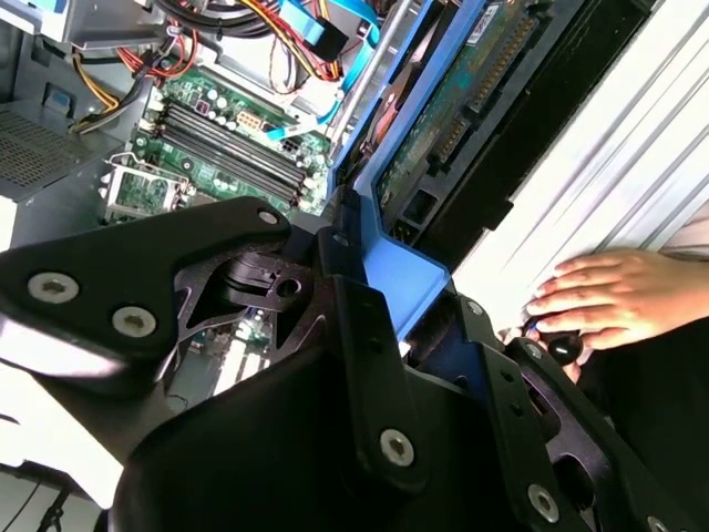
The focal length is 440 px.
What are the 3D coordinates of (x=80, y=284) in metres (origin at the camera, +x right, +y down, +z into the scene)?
(-0.043, 0.003, 0.068)

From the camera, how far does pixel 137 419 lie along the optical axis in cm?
6.6

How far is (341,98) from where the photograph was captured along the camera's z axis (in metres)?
0.315

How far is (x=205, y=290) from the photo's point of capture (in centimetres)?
10.2

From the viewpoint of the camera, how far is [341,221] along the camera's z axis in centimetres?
13.8

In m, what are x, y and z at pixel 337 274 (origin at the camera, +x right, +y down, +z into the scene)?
(-0.004, 0.002, 0.099)

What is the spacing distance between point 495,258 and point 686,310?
0.653 feet

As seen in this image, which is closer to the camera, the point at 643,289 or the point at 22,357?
the point at 22,357

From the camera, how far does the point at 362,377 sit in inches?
2.93

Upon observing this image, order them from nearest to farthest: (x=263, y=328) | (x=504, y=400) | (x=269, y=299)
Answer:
(x=504, y=400) < (x=269, y=299) < (x=263, y=328)

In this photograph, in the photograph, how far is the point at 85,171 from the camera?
0.345 m

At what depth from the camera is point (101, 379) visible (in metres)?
0.063

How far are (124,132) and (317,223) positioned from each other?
348 millimetres

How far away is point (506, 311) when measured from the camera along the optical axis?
1.653 ft

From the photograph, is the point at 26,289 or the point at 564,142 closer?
the point at 26,289

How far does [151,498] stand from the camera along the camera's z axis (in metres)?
0.051

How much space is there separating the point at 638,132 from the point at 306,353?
44.9 centimetres

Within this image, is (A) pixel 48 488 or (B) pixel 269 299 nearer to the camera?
(B) pixel 269 299

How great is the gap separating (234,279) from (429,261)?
0.056 m

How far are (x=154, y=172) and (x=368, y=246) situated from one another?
1.094ft

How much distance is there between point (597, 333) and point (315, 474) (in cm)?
48.9

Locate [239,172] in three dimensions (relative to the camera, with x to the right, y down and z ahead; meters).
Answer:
(-0.103, -0.084, 0.400)

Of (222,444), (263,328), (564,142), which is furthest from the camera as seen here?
(263,328)
